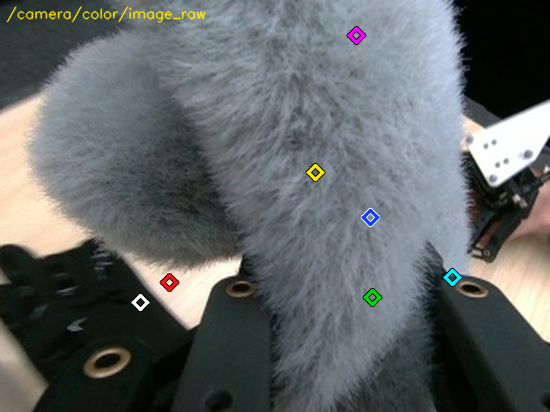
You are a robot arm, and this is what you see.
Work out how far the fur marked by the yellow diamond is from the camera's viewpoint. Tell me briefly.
Maybe 6.6 centimetres.

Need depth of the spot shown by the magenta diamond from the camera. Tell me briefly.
6.3 centimetres from the camera.

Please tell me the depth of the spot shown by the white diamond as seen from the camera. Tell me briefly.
Around 31.5 centimetres.

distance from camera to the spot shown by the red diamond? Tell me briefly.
34.0 centimetres from the camera.

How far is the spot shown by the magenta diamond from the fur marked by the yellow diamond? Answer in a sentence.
They're about 2.5 centimetres apart.

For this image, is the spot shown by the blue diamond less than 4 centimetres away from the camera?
Nope.

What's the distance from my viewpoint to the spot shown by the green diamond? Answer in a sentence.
The spot shown by the green diamond sits about 6.7 centimetres away.

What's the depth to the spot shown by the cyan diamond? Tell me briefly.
Looks like 7.6 centimetres.

